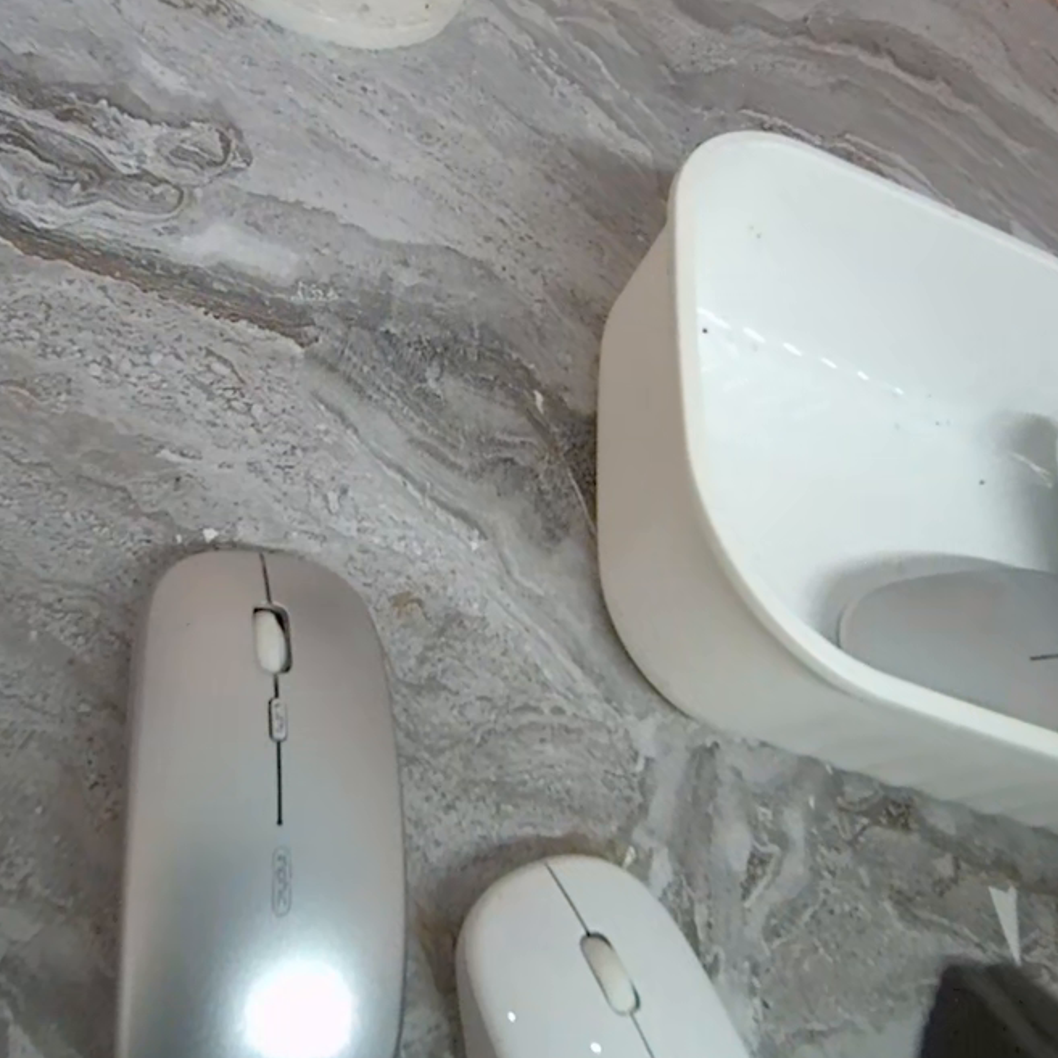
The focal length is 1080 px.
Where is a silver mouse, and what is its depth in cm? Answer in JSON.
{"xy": [256, 1034], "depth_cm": 18.8}
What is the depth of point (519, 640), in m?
0.274
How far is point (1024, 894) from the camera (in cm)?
29.0
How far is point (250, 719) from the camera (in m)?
0.213
